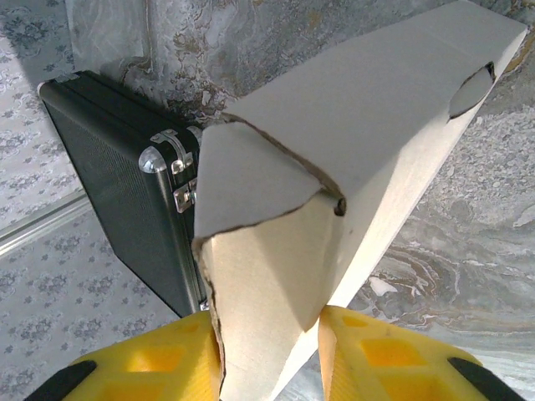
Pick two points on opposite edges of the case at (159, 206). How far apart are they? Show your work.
Real size ≈ 28.7 cm
Endpoints: (98, 75), (204, 300)
Size in pixels = √((204 − 98)² + (300 − 75)²) = 249 px
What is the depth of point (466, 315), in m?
0.208
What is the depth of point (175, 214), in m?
0.297
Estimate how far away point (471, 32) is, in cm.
11.4
